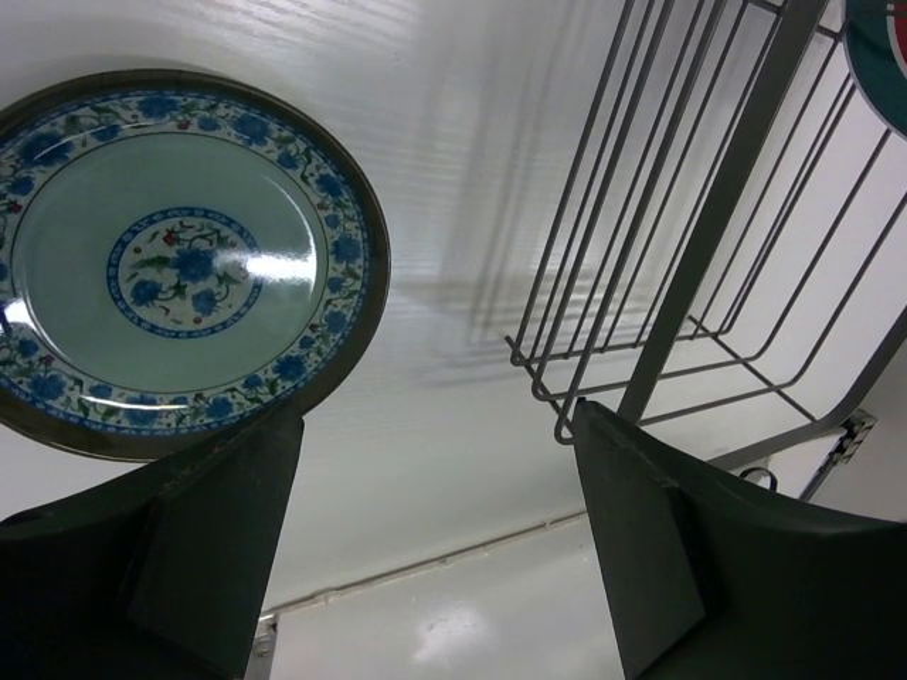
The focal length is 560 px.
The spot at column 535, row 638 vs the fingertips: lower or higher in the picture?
Lower
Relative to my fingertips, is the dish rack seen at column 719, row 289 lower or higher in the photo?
Higher
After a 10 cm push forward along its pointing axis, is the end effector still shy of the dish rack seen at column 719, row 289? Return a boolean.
True
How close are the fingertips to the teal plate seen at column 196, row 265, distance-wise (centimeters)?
11.8
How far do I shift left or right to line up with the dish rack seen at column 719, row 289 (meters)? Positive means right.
+0.203
